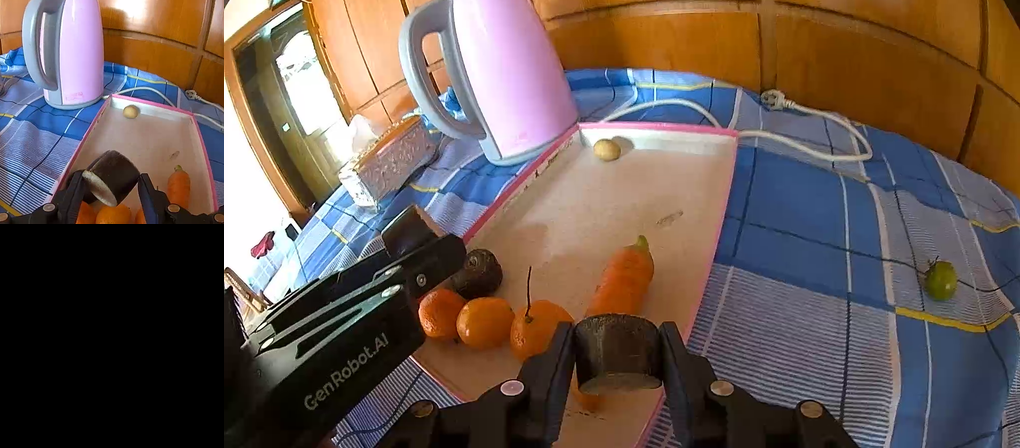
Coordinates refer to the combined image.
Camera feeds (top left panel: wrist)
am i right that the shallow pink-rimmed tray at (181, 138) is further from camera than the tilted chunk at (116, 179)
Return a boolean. True
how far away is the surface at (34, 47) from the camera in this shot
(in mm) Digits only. 206
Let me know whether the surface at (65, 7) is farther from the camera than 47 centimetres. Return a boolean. False
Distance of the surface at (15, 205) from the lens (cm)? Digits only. 14.2
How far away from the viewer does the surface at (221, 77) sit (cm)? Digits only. 42.0
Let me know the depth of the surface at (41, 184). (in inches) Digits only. 6.9
